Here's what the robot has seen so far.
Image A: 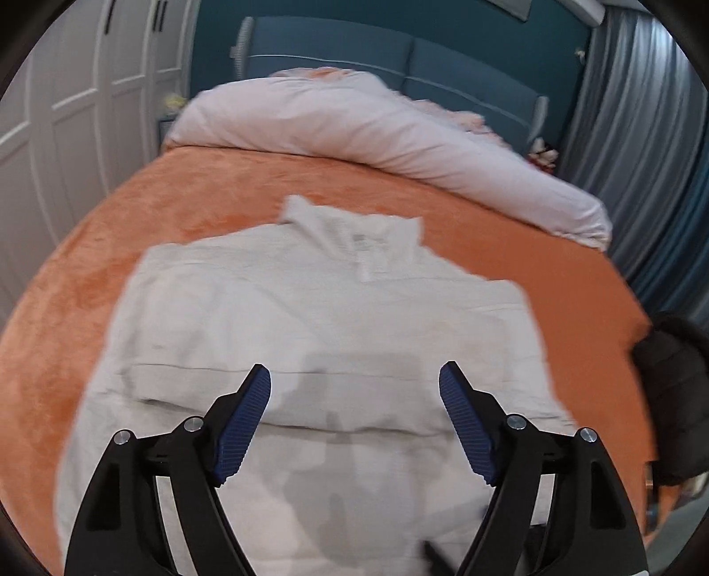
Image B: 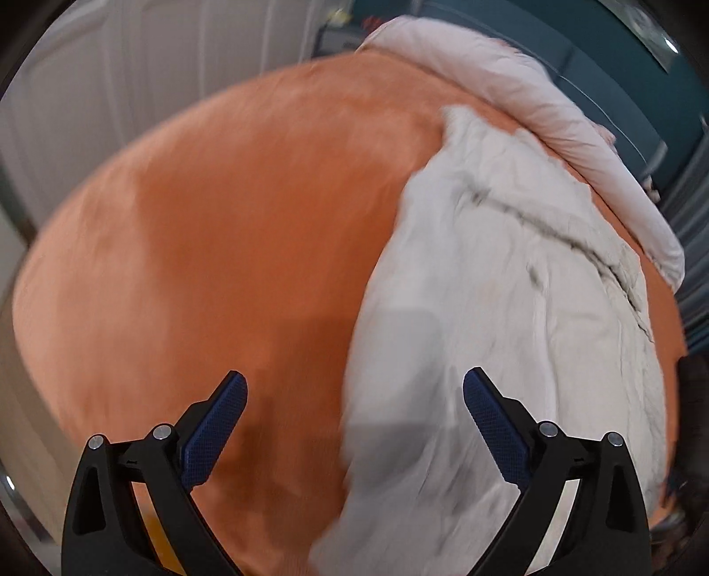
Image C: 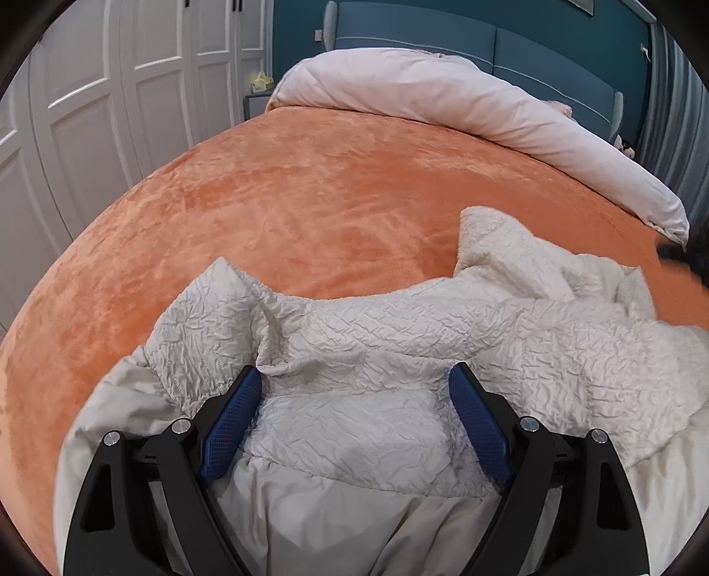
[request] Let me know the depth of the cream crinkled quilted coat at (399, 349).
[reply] Around 12.3 cm.
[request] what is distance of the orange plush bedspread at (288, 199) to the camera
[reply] Around 27.0 cm.
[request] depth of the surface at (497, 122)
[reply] Around 55.2 cm.
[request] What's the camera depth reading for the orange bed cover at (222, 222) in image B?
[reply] Around 17.7 cm.
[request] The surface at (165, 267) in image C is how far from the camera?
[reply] Around 18.9 cm.
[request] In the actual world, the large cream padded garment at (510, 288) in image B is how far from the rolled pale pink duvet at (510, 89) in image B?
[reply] Around 84.4 cm.
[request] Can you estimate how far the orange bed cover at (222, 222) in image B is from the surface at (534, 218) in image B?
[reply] Around 32.0 cm.
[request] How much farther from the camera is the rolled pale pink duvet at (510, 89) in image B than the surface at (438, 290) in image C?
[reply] 41.7 cm.
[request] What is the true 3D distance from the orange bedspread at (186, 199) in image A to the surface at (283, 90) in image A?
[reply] Around 43.5 cm.
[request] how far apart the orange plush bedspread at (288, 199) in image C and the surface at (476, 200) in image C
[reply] Around 23.4 cm.
